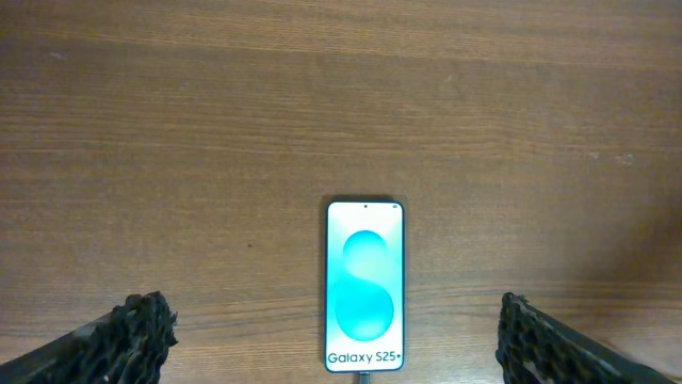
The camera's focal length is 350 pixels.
| sideways move to the phone at column 366, row 223 | 23 millimetres right |
| remaining TCP advance to the phone at column 366, row 223 | 214 millimetres |
